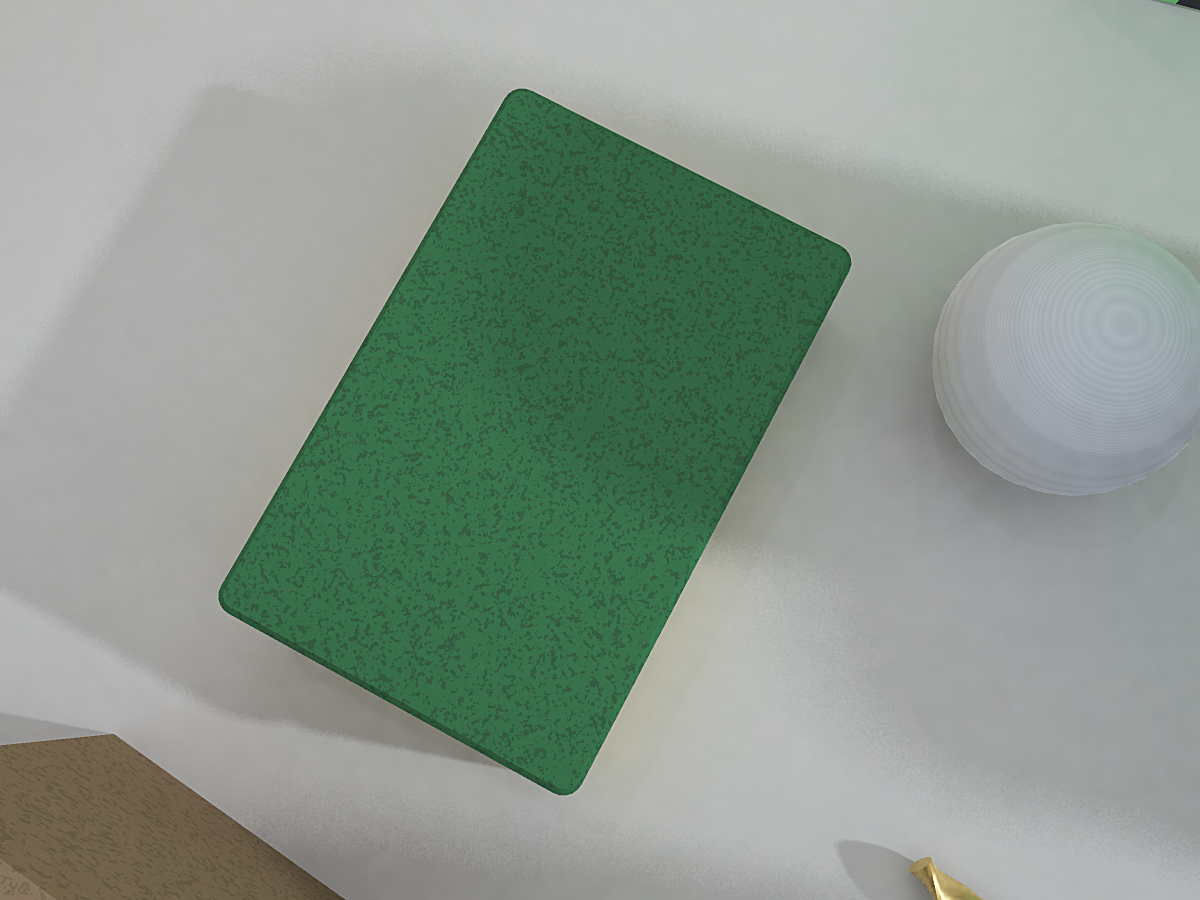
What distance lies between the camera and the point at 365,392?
19.9 cm

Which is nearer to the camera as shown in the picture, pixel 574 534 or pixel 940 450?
pixel 574 534

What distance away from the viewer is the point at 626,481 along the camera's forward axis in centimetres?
19.6

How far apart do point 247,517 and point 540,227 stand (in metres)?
0.072

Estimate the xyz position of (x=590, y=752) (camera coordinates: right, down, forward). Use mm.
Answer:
(-1, 43, 189)

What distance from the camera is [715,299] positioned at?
201 mm

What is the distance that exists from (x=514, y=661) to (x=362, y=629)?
0.023 metres

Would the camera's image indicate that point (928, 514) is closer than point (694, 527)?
No

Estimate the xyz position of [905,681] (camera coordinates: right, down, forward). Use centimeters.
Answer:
(5.1, 3.9, 22.1)

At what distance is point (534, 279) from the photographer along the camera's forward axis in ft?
0.662

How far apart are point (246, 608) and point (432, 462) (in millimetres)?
34

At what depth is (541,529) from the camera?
0.195 metres

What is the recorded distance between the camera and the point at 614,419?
19.8 cm

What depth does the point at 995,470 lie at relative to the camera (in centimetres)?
20.7

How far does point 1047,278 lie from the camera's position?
0.630 ft

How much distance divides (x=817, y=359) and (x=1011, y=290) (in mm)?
43
